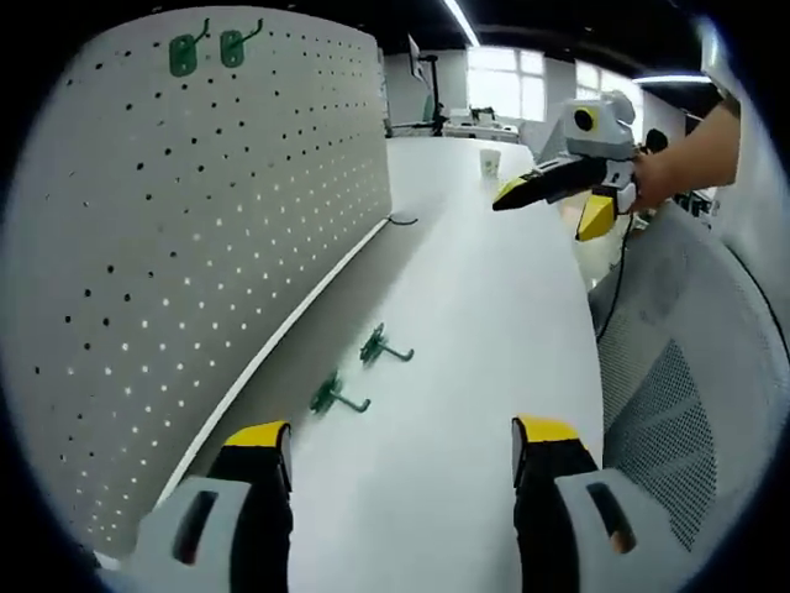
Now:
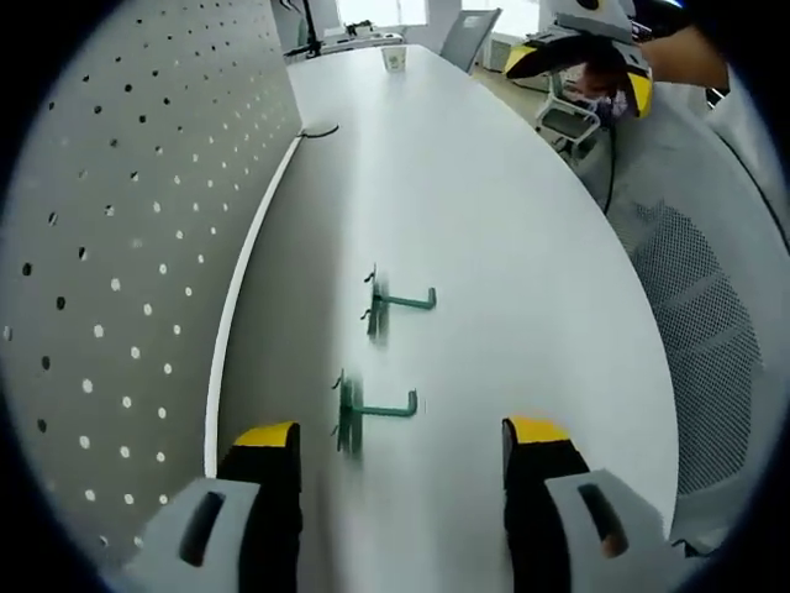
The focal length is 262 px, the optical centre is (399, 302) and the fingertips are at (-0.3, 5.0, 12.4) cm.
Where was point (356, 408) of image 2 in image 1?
[333, 394]
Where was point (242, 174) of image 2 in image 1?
[309, 244]
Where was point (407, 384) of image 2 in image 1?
[368, 395]
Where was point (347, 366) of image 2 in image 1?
[341, 371]
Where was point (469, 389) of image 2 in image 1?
[403, 414]
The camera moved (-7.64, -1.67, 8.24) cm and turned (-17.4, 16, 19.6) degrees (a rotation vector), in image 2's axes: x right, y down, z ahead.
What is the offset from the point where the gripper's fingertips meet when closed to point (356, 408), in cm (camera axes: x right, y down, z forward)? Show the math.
In image 1: (333, 394)
Lens distortion: small
With the camera's turn undone = (333, 394) rotated by (17.4, -16, -19.6) degrees = (280, 346)
Shift in x = 280 - 356 = -76 px
Pixels from centre = 280 - 399 = -119 px
Depth = (focal length * move right - pixels from centre * move ahead) / shift = (262 * (-7.64) - (-119) * 8.24) / (-76) = (-2001.68 - (-980.56)) / (-76) = -1021.12 / (-76) = 13.4 cm
Right of the camera: about -2.4 cm
Down from the camera: about 5.8 cm
Offset = (right, down, depth) - fingertips = (-2.4, 5.8, 13.4) - (-0.3, 5.0, 12.4) = (-2.1, 0.8, 1.0) cm
If I closed now, would that point be between the fingertips? maybe
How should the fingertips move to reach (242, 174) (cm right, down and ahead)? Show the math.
In image 1: (309, 244)
Lens distortion: too large to triangulate
Depth: about 18.1 cm
Right of the camera: about -13.9 cm
Down from the camera: about -11.3 cm
Offset = (right, down, depth) - fingertips = (-13.9, -11.3, 18.1) - (-0.3, 5.0, 12.4) = (-13.6, -16.3, 5.7) cm
If I closed now, would that point be between the fingertips? no
